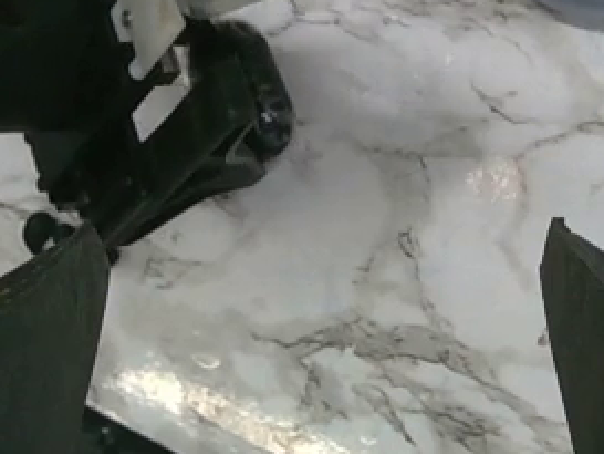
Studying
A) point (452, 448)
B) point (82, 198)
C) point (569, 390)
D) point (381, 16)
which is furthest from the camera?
point (381, 16)

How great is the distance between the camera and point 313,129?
0.39m

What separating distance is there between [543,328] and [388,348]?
0.212 ft

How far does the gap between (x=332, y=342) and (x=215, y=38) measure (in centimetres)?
15.5

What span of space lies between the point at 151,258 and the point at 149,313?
25mm

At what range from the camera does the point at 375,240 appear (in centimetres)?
37.7

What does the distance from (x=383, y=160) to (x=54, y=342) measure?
0.27 metres

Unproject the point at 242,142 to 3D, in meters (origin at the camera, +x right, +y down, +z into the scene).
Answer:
(-0.022, -0.032, 0.330)

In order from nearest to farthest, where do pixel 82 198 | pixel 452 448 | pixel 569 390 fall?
pixel 569 390 → pixel 82 198 → pixel 452 448

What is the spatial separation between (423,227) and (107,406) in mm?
166

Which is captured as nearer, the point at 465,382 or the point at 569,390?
the point at 569,390

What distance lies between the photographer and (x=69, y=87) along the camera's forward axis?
10.78 inches

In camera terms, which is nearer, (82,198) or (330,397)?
(82,198)

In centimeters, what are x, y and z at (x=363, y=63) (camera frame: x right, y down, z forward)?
(2.8, -7.4, 38.9)

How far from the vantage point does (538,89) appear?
36.2cm

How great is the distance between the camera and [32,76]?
0.863 feet

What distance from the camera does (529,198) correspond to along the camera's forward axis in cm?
35.8

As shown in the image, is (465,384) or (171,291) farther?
(171,291)

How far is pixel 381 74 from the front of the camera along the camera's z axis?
38.5 centimetres

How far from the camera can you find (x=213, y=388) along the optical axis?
393 mm

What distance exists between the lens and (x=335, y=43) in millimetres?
394

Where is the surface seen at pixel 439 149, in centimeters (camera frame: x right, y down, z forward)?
(5.9, -3.4, 37.3)

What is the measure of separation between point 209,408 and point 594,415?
288mm
